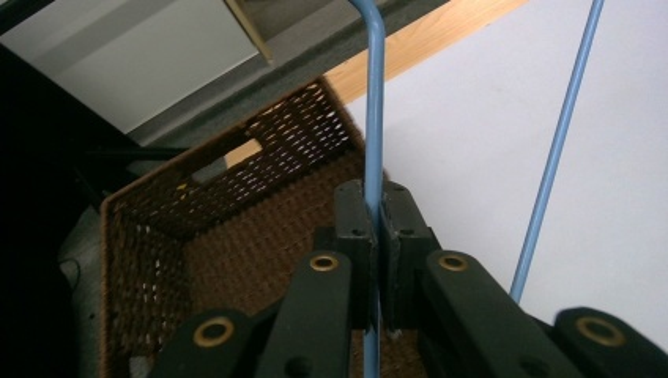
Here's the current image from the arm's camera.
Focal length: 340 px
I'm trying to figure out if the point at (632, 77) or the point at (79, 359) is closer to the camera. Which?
The point at (632, 77).
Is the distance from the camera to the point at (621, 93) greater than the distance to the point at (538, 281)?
Yes.
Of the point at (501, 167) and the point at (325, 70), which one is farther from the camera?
The point at (325, 70).
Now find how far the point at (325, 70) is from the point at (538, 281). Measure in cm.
124.8 cm.
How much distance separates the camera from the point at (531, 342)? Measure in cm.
5.1 cm.
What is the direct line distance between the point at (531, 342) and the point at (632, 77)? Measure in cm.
42.3 cm.
